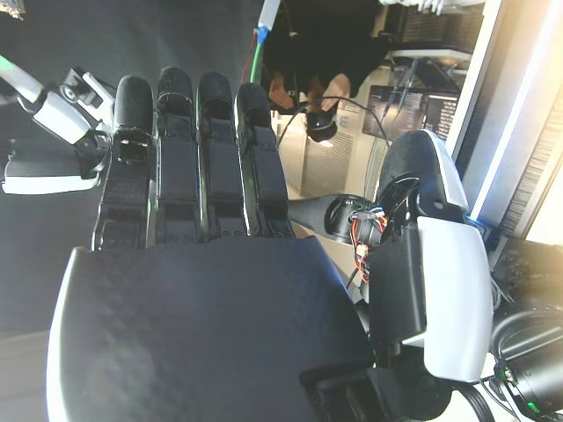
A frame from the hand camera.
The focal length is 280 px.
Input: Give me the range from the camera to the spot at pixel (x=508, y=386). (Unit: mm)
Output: 271mm.
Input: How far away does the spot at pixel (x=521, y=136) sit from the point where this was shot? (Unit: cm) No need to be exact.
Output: 35cm.
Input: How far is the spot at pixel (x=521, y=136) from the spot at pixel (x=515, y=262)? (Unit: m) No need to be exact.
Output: 0.16m.
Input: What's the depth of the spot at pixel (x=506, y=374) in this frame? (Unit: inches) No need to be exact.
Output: 11in.
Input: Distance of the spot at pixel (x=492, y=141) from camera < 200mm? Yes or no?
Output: No.
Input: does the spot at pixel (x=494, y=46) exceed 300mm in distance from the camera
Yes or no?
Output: Yes.
